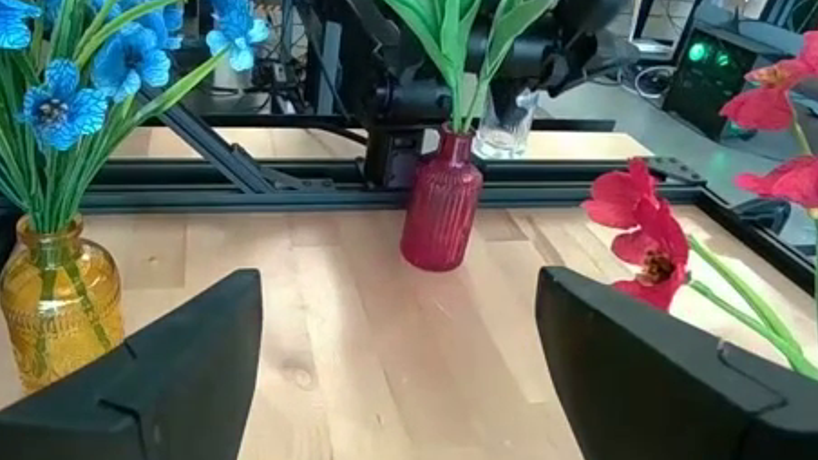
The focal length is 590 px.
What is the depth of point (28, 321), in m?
0.33
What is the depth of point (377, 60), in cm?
50.5
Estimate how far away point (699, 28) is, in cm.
332.2
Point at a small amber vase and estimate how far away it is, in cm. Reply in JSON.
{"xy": [60, 274], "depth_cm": 32.7}
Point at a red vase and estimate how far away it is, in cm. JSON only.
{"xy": [446, 185], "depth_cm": 48.8}
